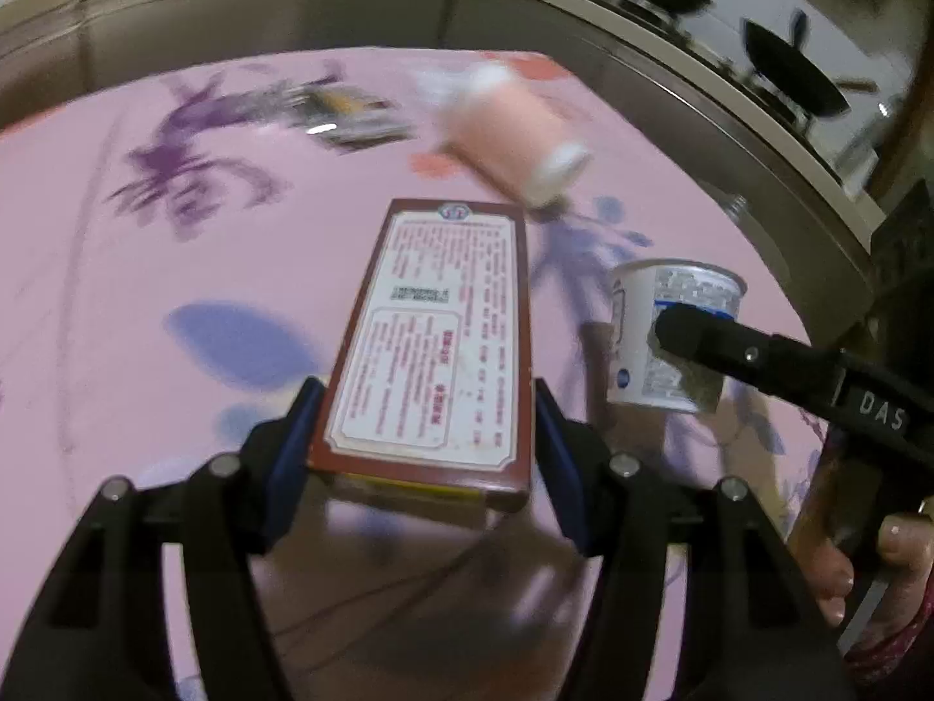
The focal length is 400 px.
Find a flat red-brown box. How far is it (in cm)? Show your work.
Pixel: (436, 337)
Edges: (345, 336), (529, 350)
Span in pixels = √((529 − 345)² + (350 − 336)²) = 185 px
True span ≈ 5.4 cm
Depth = focal length × true span / span in pixels = 400 × 5.4 / 185 = 11.7 cm
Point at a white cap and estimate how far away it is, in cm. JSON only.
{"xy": [559, 175], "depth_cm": 21.3}
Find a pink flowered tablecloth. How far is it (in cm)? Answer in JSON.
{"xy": [93, 305], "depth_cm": 13.6}
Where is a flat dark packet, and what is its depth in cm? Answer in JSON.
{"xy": [352, 115], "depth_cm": 22.9}
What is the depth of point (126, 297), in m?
0.144
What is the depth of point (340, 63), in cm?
33.5
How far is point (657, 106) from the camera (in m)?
0.584
